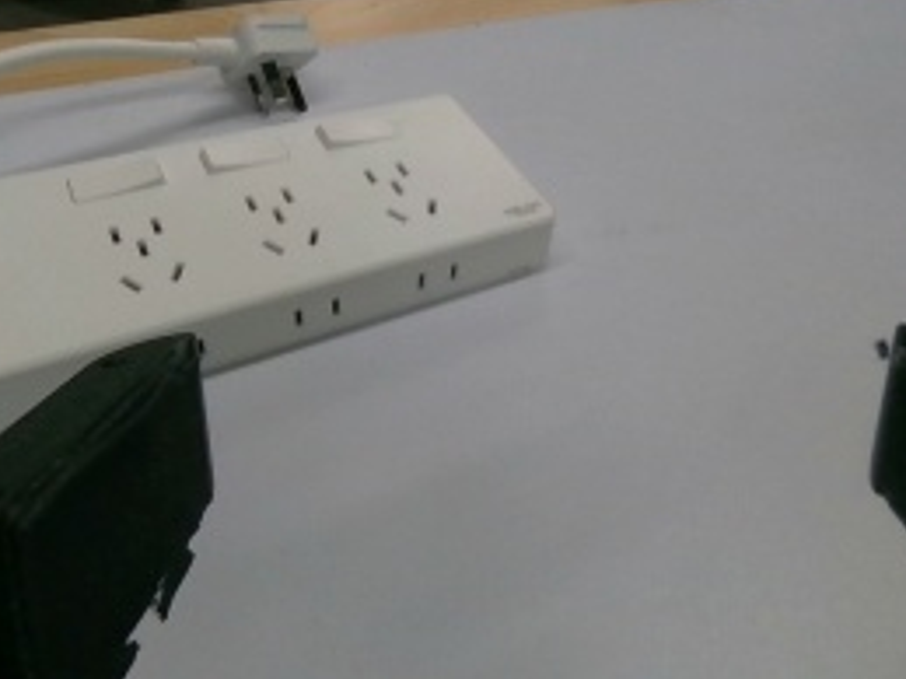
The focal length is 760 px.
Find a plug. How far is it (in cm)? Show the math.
Position in the image: (274, 36)
Endpoints: (269, 15), (269, 110)
Size in the image = 110 - 15 = 95 px
Real size: about 3.9 cm
Depth = focal length * real size / size in the image = 760 * 3.9 / 95 = 31.2 cm
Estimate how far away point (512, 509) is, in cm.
21.8
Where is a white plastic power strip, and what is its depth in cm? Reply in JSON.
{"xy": [257, 239], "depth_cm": 24.5}
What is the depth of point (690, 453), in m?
0.239
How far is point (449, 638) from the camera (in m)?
0.191
